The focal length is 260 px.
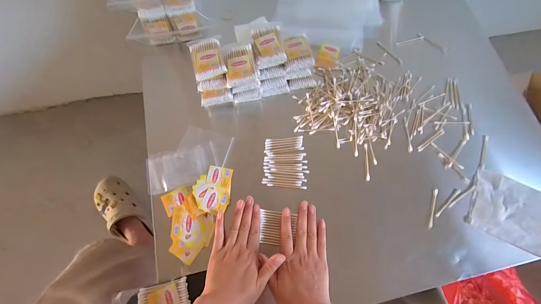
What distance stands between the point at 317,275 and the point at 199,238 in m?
0.202

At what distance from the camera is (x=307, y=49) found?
0.502m

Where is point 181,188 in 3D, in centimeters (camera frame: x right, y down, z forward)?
(-15.9, 6.6, 47.3)

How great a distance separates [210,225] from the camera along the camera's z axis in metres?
0.455

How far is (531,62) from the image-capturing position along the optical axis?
123.4cm

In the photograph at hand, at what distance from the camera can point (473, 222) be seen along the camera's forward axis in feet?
1.537

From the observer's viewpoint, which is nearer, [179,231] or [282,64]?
[179,231]

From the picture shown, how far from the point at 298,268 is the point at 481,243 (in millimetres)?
322

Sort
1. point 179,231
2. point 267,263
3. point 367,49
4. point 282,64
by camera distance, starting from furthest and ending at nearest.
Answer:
1. point 367,49
2. point 282,64
3. point 179,231
4. point 267,263

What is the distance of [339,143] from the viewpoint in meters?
0.509

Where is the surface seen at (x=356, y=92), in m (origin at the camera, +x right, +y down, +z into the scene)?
(0.172, -0.120, 0.531)

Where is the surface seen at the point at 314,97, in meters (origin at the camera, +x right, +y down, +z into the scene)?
(0.089, -0.111, 0.537)

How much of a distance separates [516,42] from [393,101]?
122.6cm

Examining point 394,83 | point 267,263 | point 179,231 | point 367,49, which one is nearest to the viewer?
point 267,263

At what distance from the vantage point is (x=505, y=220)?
469 millimetres

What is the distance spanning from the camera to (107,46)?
1052 millimetres

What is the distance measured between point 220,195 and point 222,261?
10.9 cm

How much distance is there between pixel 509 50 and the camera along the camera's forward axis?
4.165 feet

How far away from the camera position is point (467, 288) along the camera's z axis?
0.786 m

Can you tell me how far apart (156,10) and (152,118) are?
0.205 meters

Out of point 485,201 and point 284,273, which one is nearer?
point 284,273

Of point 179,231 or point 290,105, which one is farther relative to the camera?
point 290,105

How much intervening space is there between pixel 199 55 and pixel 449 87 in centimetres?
51.7
